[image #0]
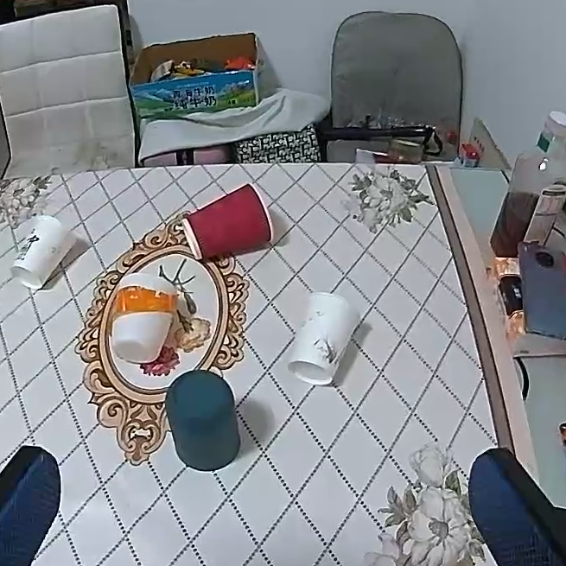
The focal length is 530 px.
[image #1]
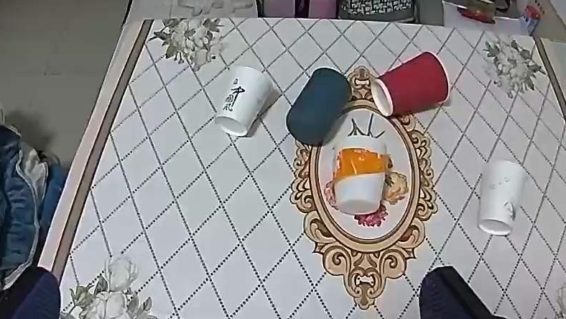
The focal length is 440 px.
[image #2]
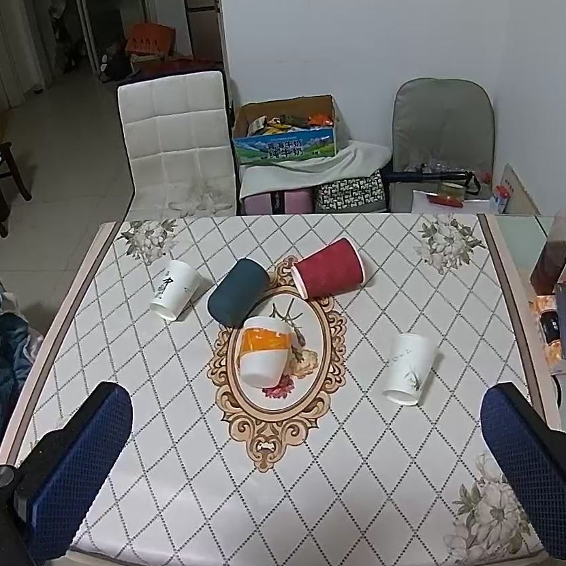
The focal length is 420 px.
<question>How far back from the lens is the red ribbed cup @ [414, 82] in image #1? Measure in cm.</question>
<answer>63.6</answer>
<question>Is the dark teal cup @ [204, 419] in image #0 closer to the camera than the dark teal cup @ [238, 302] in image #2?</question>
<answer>Yes.</answer>
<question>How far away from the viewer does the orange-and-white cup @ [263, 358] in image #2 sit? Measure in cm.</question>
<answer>58.5</answer>
